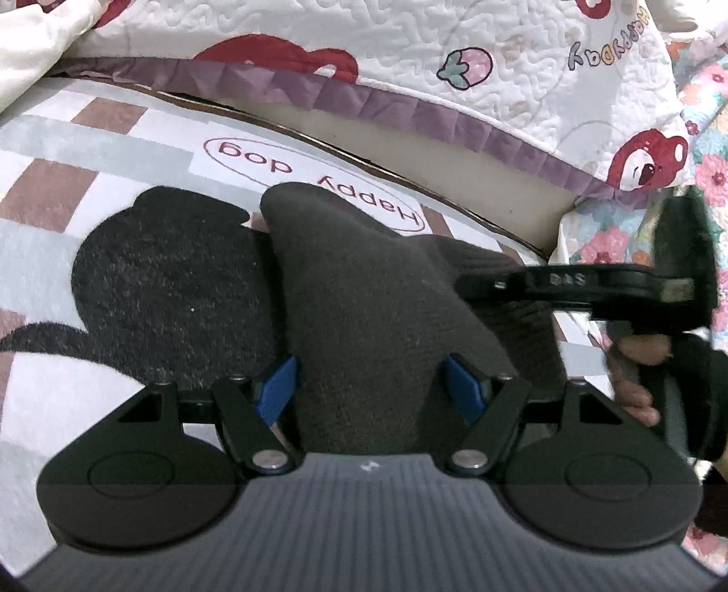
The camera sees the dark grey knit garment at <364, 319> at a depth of 0.15 m.
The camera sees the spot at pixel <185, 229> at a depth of 0.21 m.
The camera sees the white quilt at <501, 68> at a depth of 0.38 m.
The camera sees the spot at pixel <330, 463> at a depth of 0.06 m.
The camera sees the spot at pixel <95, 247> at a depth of 0.16 m.
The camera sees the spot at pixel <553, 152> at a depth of 0.47 m.
